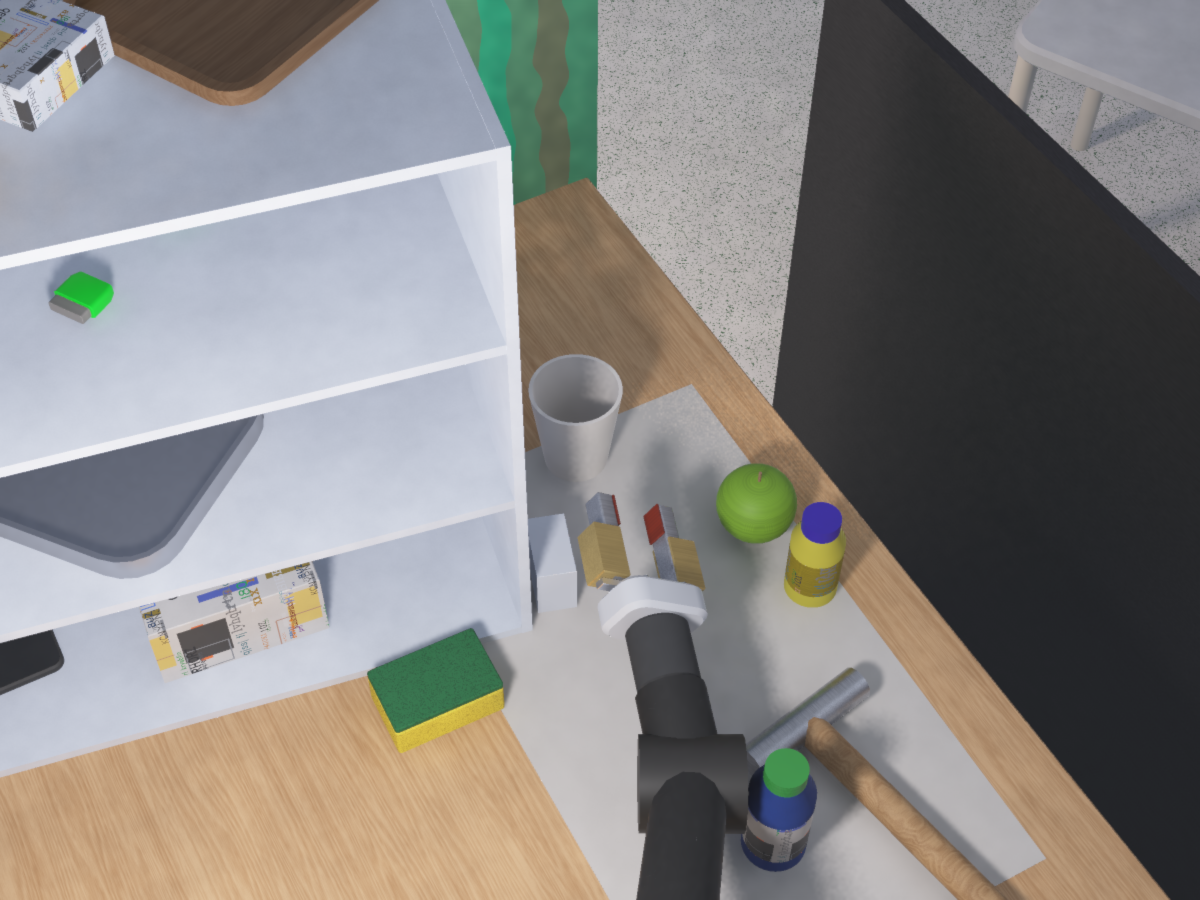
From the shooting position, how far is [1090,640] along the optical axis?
1.727 m

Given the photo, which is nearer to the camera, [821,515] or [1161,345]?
[821,515]

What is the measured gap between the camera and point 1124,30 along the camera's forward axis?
7.402 feet

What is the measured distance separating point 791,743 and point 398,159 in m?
0.549

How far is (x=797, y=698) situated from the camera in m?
1.329

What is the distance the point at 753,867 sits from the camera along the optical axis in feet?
4.077

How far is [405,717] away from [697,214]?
5.109 feet

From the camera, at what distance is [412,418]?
1.276 m

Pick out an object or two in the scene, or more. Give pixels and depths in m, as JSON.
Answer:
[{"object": "plug", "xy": [81, 297], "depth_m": 1.110}, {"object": "bottle", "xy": [815, 556], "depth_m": 1.329}]

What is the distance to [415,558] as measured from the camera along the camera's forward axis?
139.8 cm

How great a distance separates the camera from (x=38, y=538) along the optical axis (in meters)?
1.186

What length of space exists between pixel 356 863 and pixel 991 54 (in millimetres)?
2123

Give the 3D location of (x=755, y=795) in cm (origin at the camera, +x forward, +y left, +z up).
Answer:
(118.7, -10.6, -23.5)

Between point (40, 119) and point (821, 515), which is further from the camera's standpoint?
point (821, 515)

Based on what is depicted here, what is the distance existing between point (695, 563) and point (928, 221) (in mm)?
554

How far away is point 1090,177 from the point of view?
147.2cm

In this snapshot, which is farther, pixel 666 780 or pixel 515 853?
pixel 515 853

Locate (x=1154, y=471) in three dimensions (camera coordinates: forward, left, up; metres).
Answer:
(1.523, -0.483, -0.019)
